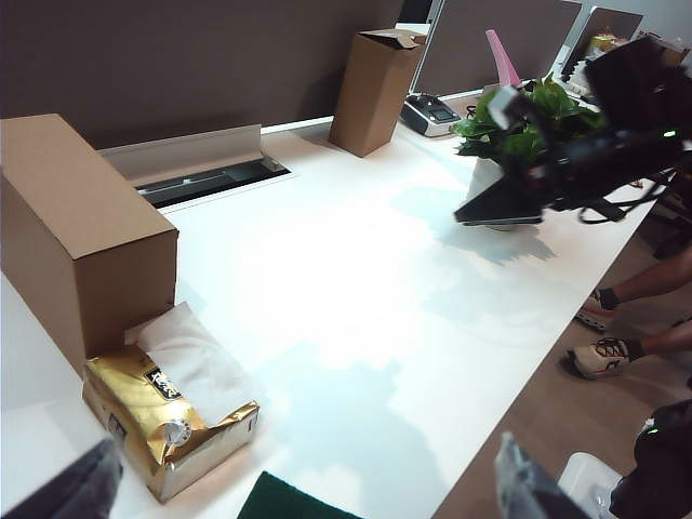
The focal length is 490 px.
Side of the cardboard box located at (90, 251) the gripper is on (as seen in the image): right
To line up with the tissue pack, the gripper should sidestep left.
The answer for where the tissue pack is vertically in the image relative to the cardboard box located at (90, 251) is down.
